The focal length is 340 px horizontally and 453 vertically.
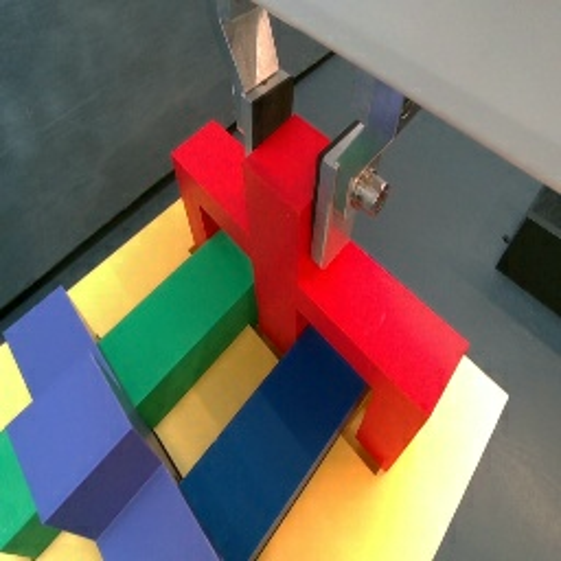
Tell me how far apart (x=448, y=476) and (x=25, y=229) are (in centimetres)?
33.1

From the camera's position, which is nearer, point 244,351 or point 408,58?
point 408,58

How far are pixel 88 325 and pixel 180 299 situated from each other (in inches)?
2.28

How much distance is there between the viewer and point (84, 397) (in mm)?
113

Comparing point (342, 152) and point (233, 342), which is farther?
point (233, 342)

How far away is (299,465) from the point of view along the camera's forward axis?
0.141 meters

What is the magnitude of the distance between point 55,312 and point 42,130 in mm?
180

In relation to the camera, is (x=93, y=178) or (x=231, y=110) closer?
(x=93, y=178)

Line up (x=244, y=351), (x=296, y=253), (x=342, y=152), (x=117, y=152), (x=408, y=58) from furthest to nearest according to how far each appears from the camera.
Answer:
(x=117, y=152) > (x=244, y=351) > (x=296, y=253) > (x=342, y=152) > (x=408, y=58)

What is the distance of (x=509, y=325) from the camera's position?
27.4 cm

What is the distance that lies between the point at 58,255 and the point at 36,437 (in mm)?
223

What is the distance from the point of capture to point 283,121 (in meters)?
0.140

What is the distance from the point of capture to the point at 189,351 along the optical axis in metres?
0.176

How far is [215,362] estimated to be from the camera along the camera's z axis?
7.90 inches

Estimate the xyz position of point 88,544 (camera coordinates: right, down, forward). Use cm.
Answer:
(-8.9, 9.4, 16.3)

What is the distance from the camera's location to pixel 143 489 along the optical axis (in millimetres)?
130

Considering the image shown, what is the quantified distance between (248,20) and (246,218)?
6.4 centimetres

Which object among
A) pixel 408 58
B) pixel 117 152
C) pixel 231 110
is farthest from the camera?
pixel 231 110

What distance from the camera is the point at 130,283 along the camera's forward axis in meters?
0.227

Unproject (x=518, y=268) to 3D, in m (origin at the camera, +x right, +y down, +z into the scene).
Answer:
(0.204, -0.009, 0.284)

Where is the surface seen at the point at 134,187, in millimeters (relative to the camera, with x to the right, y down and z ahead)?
(-132, -68, 324)

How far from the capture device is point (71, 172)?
29.6cm

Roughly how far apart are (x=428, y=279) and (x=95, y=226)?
296mm
